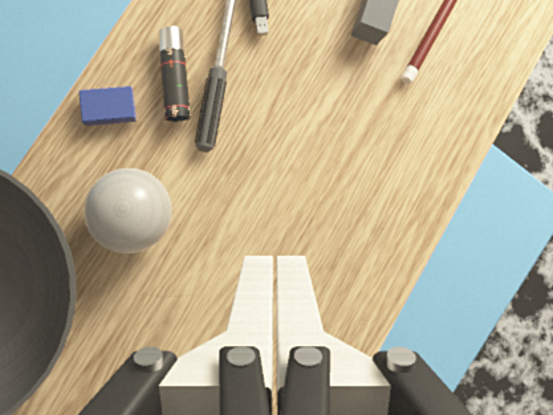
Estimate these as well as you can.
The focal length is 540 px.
Which has the lower depth value, the plug at pixel (259,5) or the ball at pixel (127,211)? Answer: The ball.
In this picture, how far from the camera is point (207,108)? Round it. Answer: 38 cm.
How far away from the viewer does the battery at pixel (174,74) sit? Round it. Answer: 38 cm.
the depth at point (312,4)? Round it. Answer: 42 cm.
